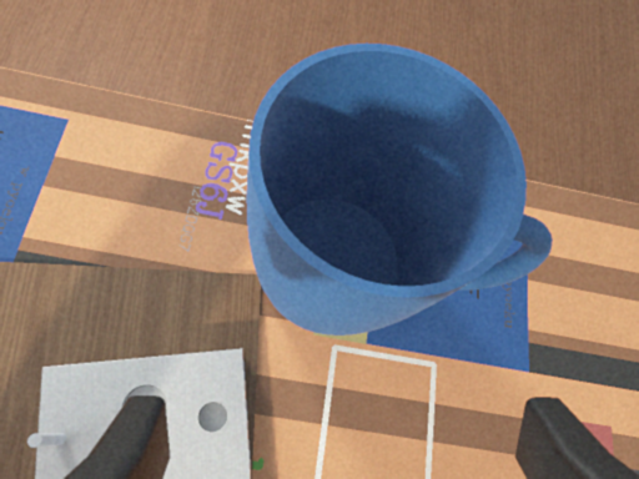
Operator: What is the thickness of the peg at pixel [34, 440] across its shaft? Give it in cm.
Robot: roughly 0.4 cm
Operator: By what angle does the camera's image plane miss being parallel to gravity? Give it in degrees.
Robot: roughly 67 deg
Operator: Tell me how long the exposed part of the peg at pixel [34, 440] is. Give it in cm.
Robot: roughly 2.8 cm
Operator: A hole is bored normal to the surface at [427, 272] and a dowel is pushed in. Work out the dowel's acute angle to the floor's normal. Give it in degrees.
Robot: roughly 85 deg
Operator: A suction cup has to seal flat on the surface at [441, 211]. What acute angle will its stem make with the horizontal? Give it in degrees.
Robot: roughly 3 deg
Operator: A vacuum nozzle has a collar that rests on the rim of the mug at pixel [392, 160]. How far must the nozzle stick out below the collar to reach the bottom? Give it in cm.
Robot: roughly 10.3 cm
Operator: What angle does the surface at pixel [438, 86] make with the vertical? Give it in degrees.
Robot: roughly 0 deg
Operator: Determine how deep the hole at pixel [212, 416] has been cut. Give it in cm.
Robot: roughly 0.9 cm
